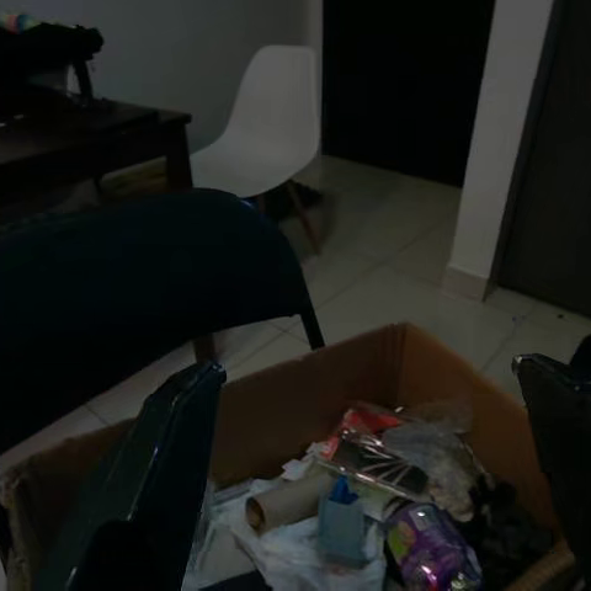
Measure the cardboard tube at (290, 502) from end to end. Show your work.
Real span ≈ 8.7 cm
Edge pixels: (247, 516), (328, 491)
Span in the image = √((328 - 247)² + (516 - 491)²) = 85 px
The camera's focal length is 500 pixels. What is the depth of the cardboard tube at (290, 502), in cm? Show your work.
Depth = focal length · real span / span in the image = 500 · 8.7 / 85 = 51.2 cm
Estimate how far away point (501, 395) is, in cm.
52.4
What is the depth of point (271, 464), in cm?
60.6
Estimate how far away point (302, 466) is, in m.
0.60
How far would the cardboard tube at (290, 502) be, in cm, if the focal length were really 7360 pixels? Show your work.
Depth = focal length · real span / span in the image = 7360 · 8.7 / 85 = 753.3 cm
